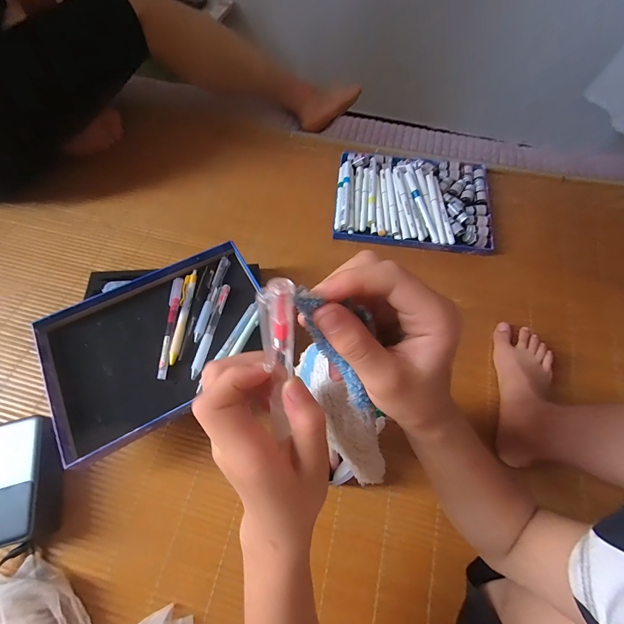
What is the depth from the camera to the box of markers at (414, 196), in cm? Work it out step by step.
Opposite edges: (335, 199), (491, 214)
Actual span across the line of sight ≈ 28.5 cm
Apparent span = √((491 - 335)² + (214 - 199)²) = 157 px
Focal length ≈ 320 px
Depth = focal length · actual span / apparent span = 320 · 28.5 / 157 = 58.1 cm
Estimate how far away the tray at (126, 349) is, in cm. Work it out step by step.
Opposite edges: (42, 375), (259, 285)
Actual span across the line of sight ≈ 30.3 cm
Apparent span = √((259 - 42)² + (375 - 285)²) = 235 px
Depth = focal length · actual span / apparent span = 320 · 30.3 / 235 = 41.3 cm
